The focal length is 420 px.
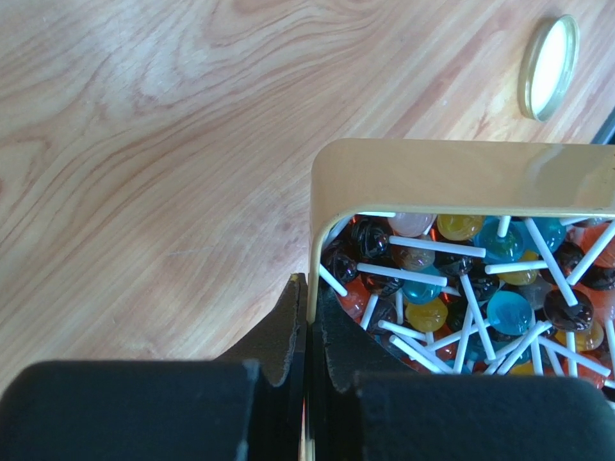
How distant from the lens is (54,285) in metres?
0.151

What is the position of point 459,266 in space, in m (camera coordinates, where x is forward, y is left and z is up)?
(0.146, -0.054, -0.013)

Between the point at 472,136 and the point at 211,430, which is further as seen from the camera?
the point at 472,136

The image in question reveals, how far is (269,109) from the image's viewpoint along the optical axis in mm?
189

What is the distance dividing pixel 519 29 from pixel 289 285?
0.303 metres

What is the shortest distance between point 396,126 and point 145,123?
0.502 feet

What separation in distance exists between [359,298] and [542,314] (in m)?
0.071

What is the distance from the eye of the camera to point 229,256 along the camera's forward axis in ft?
0.655

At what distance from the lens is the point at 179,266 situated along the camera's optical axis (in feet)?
0.602

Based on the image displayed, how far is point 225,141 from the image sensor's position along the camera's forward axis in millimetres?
179

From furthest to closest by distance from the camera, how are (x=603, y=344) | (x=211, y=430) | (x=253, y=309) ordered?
(x=253, y=309)
(x=603, y=344)
(x=211, y=430)

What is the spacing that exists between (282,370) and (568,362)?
138mm

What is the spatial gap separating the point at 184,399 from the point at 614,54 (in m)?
0.620

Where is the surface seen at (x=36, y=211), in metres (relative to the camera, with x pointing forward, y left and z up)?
(0.140, 0.091, 0.006)

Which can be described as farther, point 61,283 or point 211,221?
point 211,221

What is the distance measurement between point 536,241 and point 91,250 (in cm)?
16.0

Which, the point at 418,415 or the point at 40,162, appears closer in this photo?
the point at 418,415

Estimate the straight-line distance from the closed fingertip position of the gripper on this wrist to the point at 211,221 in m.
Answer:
0.063

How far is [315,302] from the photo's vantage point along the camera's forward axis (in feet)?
0.361

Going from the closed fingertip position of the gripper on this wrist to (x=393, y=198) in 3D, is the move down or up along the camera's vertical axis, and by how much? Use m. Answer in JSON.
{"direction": "up", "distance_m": 0.028}

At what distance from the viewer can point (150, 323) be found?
0.599 ft

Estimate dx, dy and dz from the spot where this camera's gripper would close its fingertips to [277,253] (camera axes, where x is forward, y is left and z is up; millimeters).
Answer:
(71, 17, 8)

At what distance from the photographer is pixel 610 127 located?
0.557m

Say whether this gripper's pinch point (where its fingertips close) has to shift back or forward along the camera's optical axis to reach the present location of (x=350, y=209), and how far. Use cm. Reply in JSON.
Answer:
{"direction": "back", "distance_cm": 4.7}

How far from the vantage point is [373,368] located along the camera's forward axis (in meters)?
0.074

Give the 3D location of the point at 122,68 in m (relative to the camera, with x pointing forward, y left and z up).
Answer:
(0.144, 0.064, 0.056)

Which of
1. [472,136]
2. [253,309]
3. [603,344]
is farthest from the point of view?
[472,136]
